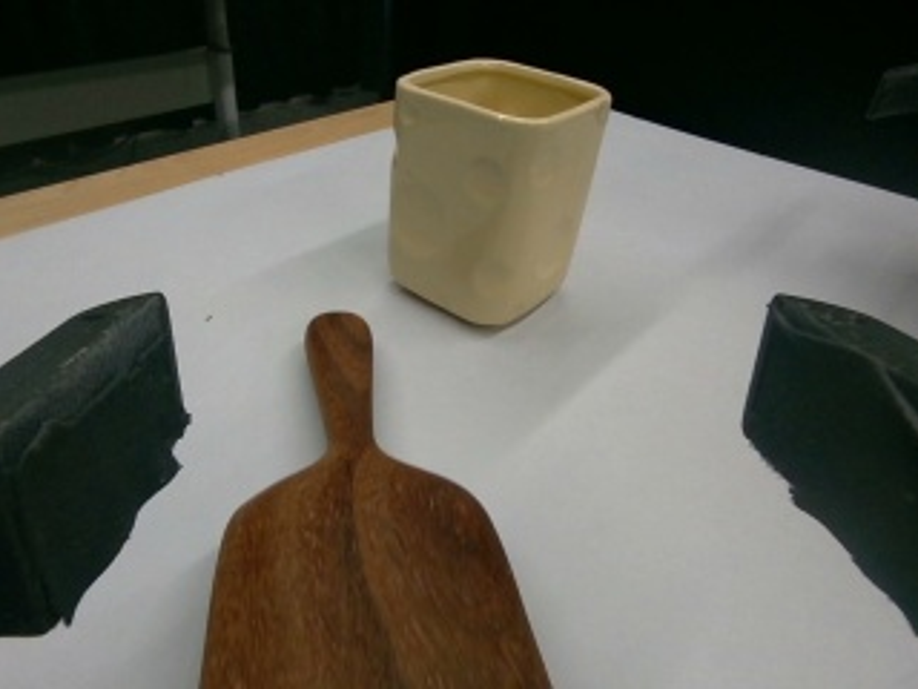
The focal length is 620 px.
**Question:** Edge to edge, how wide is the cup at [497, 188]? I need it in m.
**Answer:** about 0.097 metres

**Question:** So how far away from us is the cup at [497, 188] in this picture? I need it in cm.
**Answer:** about 26.8 centimetres

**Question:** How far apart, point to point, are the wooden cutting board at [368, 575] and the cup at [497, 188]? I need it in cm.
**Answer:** about 17.4 centimetres

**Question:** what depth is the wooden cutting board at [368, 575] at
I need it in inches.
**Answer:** about 6.1 inches

